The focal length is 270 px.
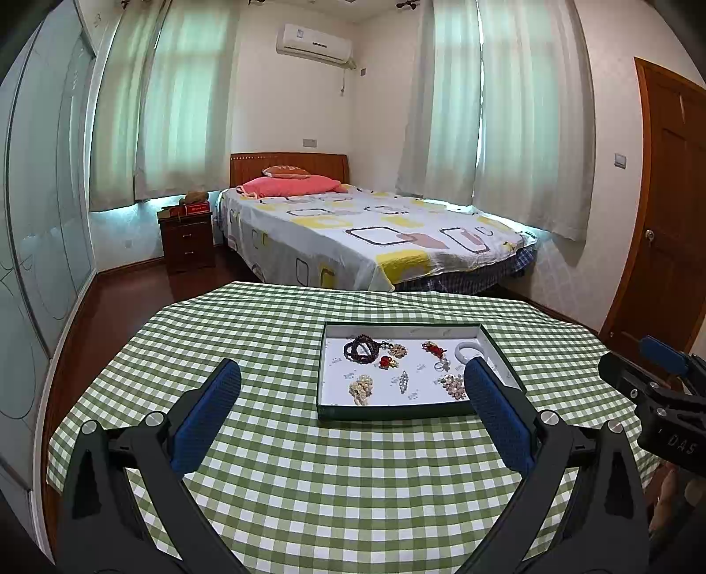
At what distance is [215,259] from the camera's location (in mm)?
2224

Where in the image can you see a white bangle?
[470, 351]

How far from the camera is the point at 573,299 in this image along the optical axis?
4.582ft

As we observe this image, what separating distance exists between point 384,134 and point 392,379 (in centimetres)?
261.8

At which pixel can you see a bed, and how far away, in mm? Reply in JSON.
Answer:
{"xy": [375, 239], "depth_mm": 950}

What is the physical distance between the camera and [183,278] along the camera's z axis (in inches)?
73.25

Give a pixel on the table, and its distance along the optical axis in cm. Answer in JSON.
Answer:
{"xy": [309, 485], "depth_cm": 25.0}

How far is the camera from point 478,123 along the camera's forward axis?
161.9 cm

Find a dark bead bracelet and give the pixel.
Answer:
(359,348)

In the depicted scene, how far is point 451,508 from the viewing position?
0.717 feet

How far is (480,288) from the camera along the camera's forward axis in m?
1.22

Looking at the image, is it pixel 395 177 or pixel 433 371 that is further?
pixel 395 177

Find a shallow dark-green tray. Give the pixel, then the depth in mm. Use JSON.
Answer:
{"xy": [396, 414], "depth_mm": 341}

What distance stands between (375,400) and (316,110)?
2.99m

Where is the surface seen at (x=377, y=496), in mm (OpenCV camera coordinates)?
(28, 240, 241)

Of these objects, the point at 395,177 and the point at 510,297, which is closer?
the point at 510,297

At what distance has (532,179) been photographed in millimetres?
1380

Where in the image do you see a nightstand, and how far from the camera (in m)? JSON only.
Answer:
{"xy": [187, 239], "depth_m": 1.864}

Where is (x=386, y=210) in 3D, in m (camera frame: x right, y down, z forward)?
(0.196, -0.446, 1.572)

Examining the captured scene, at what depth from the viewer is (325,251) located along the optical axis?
92.9 cm

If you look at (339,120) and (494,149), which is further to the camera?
(339,120)

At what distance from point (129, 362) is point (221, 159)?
7.159ft

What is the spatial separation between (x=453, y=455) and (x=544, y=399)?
0.22m
